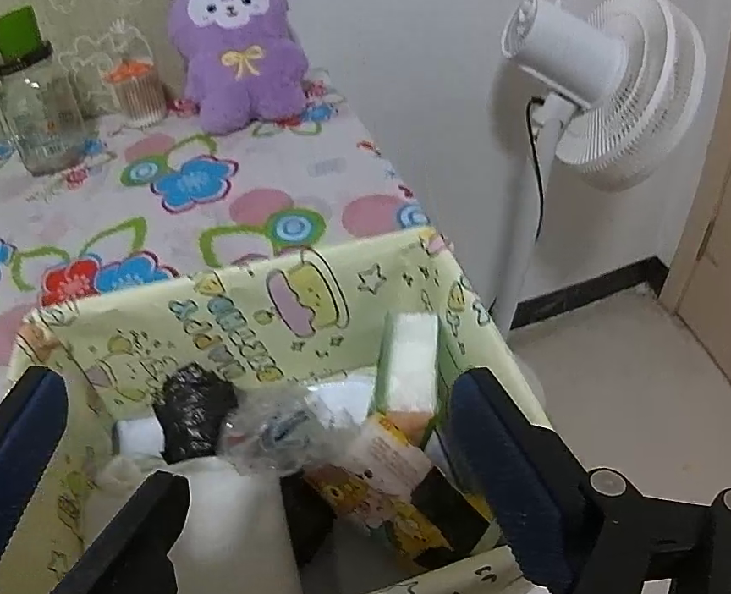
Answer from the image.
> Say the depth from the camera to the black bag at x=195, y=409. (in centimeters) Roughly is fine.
Roughly 23 centimeters
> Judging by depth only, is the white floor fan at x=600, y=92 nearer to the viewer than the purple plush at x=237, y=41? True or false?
False
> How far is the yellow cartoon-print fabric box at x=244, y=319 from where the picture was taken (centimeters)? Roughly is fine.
Roughly 23 centimeters
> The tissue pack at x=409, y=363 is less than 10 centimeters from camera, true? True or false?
False
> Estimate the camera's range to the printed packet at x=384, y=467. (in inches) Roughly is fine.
Roughly 7 inches
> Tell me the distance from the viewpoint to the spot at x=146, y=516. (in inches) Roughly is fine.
Roughly 4 inches
